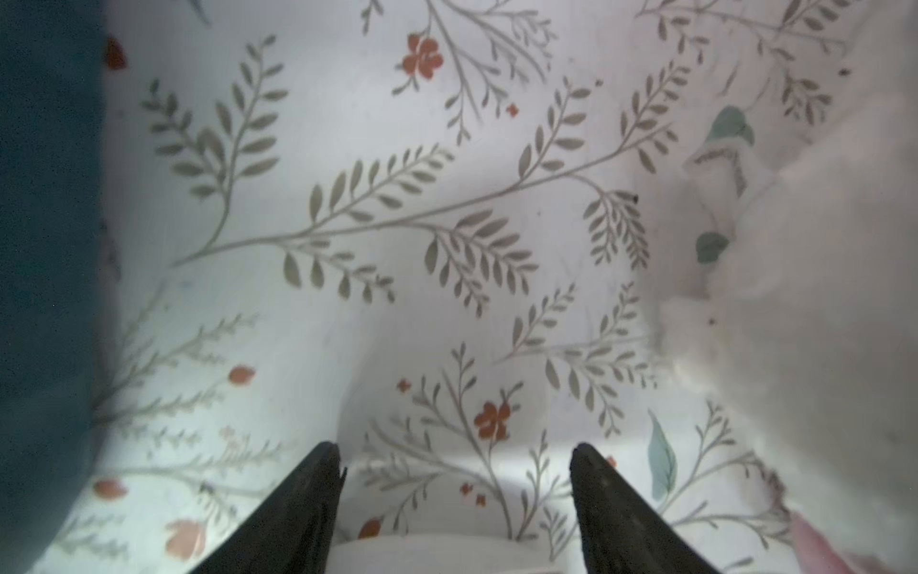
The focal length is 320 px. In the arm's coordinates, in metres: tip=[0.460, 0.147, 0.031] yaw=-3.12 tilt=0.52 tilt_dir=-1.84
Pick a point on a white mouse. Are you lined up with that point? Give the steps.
White mouse: at (447, 554)
Going straight down, the gripper lands at: (450, 443)
Gap right in the image ≈ -0.001 m
Gap up in the image ≈ -0.035 m
Image right, in the arm's axes = (cos(yaw), sin(yaw)) = (cos(-3.12), sin(-3.12)) = (-1.000, -0.022)
Image up, in the arm's axes = (-sin(yaw), cos(yaw)) = (0.022, -1.000)
Move = gap right × image right + gap up × image up = -0.001 × (-1.000, -0.022) + (-0.035) × (0.022, -1.000) = (0.000, 0.035) m
New position = tip + move = (0.460, 0.147) + (0.000, 0.035) = (0.460, 0.182) m
Distance to move = √(0.000² + 0.035²) = 0.035 m
Lined up (within 0.02 m)? 0.035 ≥ 0.02, so no
